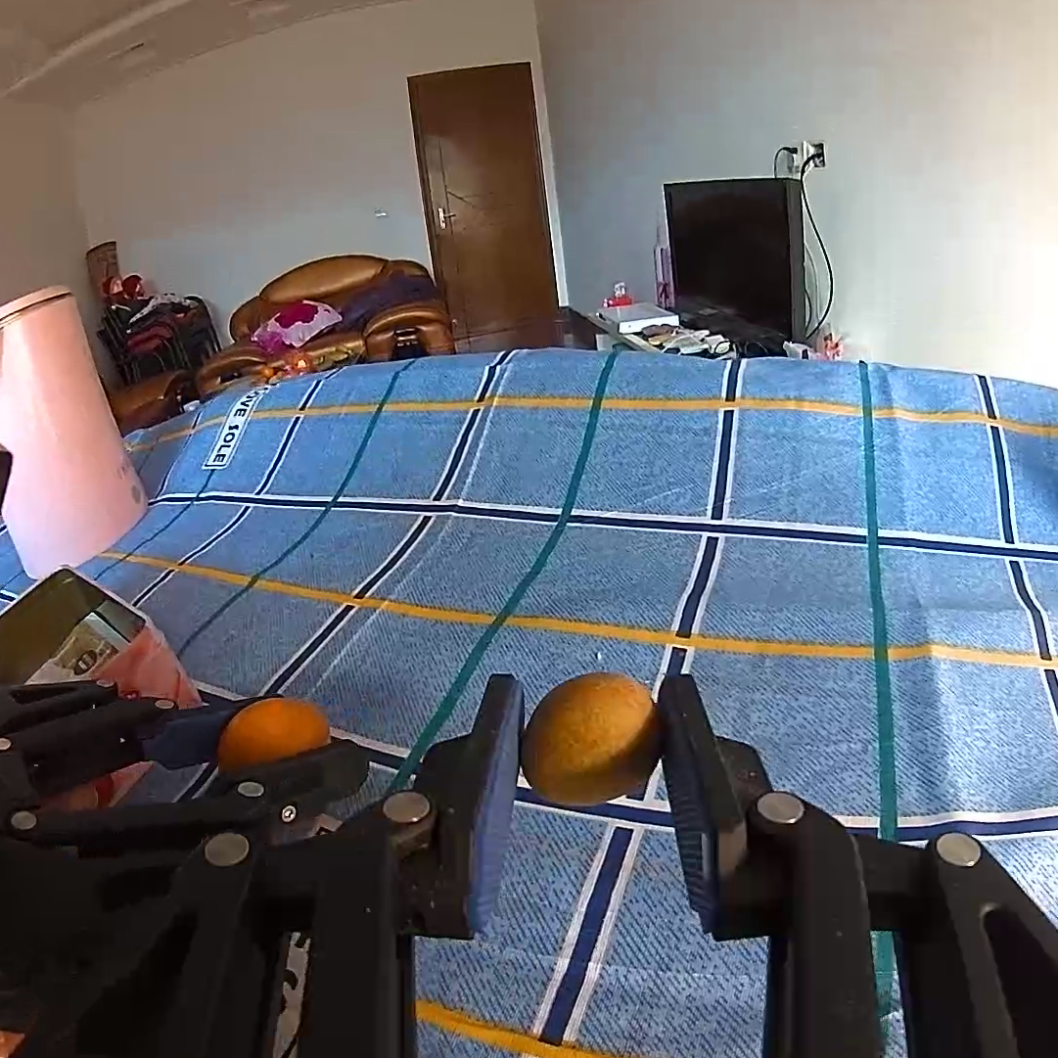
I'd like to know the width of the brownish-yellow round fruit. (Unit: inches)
1.0
